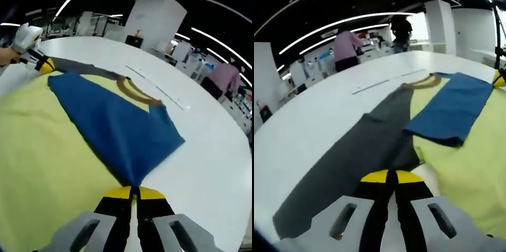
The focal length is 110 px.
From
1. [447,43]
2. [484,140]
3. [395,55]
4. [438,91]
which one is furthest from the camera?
[447,43]

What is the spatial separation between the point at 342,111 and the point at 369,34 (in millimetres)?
5547

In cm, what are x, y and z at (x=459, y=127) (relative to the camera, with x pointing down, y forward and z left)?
(0.3, 13.2, -11.4)

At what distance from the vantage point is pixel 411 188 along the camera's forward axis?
0.072m

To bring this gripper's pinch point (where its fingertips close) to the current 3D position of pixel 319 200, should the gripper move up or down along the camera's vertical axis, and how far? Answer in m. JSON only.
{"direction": "down", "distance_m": 0.053}

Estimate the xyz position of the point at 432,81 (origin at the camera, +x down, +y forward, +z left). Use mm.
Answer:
(-124, 265, -141)

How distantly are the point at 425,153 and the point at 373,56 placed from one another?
2338 mm

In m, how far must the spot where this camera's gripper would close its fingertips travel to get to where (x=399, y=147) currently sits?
0.029

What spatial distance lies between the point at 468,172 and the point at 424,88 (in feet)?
0.699

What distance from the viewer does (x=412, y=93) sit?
9.43 inches

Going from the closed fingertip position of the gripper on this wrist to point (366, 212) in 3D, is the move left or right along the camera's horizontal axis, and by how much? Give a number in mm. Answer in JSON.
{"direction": "left", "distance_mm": 19}

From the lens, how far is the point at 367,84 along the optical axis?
0.359 metres

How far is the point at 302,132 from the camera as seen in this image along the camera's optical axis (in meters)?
0.248

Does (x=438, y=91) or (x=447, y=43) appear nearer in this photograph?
(x=438, y=91)

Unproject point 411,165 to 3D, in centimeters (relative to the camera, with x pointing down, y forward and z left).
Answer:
(4.5, 12.0, -3.5)

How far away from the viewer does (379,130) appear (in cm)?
17.8

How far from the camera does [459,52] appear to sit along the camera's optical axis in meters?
2.974

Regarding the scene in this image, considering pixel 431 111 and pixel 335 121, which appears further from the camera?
pixel 335 121

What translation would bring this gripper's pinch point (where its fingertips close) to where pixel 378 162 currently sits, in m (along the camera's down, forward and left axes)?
(-0.002, 0.011, 0.013)

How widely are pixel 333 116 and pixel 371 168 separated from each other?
0.177m

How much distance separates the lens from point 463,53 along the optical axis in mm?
2808

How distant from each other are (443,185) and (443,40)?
15.181 ft

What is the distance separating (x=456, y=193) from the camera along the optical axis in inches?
3.08

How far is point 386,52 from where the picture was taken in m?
1.982

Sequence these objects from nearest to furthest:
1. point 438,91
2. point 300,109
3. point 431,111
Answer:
1. point 431,111
2. point 438,91
3. point 300,109

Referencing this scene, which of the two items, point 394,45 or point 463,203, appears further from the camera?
point 394,45

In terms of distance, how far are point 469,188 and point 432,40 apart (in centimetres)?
499.6
